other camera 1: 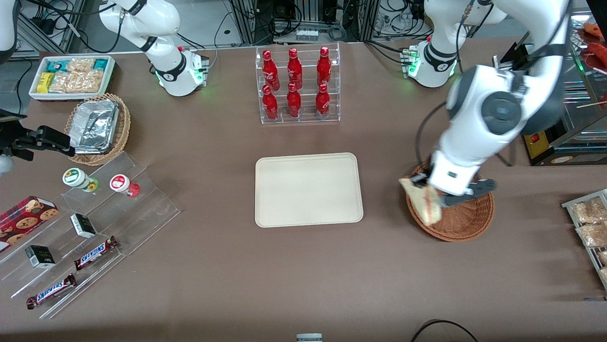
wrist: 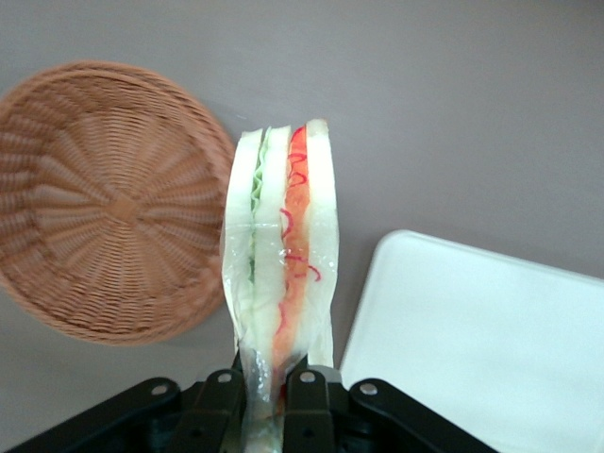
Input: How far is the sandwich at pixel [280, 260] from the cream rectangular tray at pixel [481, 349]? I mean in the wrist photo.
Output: 42.1 centimeters
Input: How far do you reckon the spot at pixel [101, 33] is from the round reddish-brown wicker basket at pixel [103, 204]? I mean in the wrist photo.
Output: 18.4 centimeters
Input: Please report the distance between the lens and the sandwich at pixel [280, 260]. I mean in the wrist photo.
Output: 14.2 centimeters
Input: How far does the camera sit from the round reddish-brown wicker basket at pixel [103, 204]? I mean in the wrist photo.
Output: 41.2 centimeters
